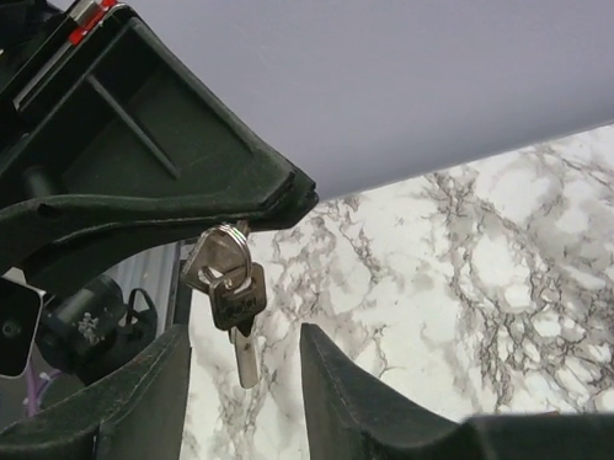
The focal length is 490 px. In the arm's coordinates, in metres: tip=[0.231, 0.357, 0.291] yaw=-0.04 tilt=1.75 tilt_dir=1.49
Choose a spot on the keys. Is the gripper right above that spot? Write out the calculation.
Keys: at (224, 282)
Going straight down, the gripper lands at: (244, 335)
Error right in the picture ≈ 0.002 m
Error up in the picture ≈ -0.006 m (measured parallel to the ground, though from here the point appears above the landing spot)
Picture right, in the arm's axes = (cos(yaw), sin(yaw)) = (cos(-0.04), sin(-0.04)) = (0.999, -0.040)
Picture up, in the arm's axes = (-sin(yaw), cos(yaw)) = (0.040, 0.999)
Move = error right · picture right + error up · picture up = 0.002 · (0.999, -0.040) + (-0.006) · (0.040, 0.999) = (0.002, -0.006) m
Target = tip + move = (0.231, 0.357) + (0.002, -0.006) = (0.233, 0.351) m
Length of the move = √(0.002² + (-0.006)²) = 0.006 m
Lined up (within 0.02 m)? 0.006 < 0.02, so yes
